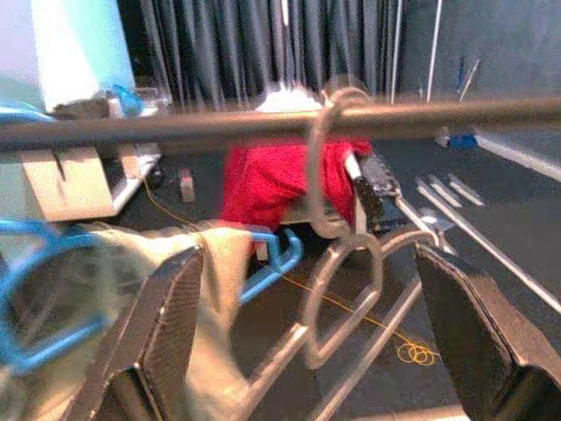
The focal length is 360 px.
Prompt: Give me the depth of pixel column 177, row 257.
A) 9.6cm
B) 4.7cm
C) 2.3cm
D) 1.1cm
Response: A) 9.6cm

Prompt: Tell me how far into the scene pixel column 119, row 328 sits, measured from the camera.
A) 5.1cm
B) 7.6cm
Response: B) 7.6cm

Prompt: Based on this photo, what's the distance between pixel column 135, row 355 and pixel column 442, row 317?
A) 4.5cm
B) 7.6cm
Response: B) 7.6cm

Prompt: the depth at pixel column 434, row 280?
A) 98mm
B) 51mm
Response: A) 98mm

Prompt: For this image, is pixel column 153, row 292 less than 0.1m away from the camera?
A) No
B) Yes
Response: B) Yes

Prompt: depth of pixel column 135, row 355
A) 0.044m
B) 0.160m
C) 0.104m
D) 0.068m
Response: D) 0.068m

